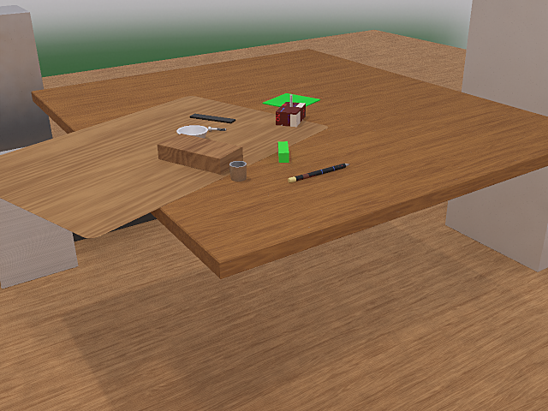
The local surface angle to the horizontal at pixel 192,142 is 0 deg.
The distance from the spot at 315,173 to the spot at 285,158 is 3.4 inches.
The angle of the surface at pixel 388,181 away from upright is 90 deg.
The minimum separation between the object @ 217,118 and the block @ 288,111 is 3.8 inches.
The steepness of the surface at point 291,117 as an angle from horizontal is 89 deg.
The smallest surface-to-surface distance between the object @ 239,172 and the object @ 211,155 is 0.9 inches.
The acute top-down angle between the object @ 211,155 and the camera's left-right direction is 32 deg.
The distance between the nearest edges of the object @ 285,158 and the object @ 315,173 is 2.9 inches.
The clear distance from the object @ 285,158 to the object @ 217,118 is 8.0 inches.
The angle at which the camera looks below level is 26 deg.
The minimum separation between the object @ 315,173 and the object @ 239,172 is 3.0 inches.
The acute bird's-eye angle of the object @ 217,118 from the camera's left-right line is 25 deg.
